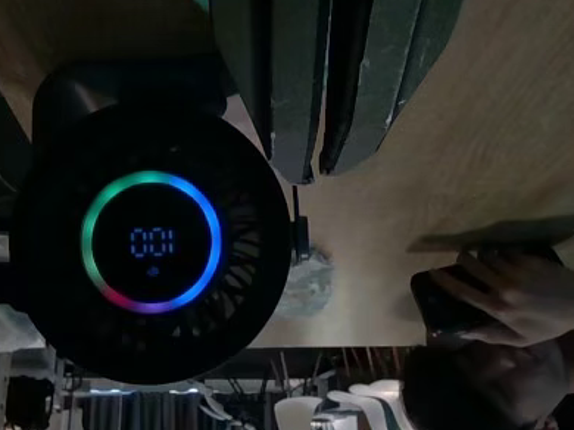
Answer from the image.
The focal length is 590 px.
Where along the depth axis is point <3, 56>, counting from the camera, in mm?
317 mm.
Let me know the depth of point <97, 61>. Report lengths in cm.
32.1 cm.
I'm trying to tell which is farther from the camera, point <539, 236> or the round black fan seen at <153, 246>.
Point <539, 236>.
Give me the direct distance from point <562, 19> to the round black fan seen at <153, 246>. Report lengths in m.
0.240 m.
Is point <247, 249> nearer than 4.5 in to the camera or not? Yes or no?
No.
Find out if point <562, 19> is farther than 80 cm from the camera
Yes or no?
No.
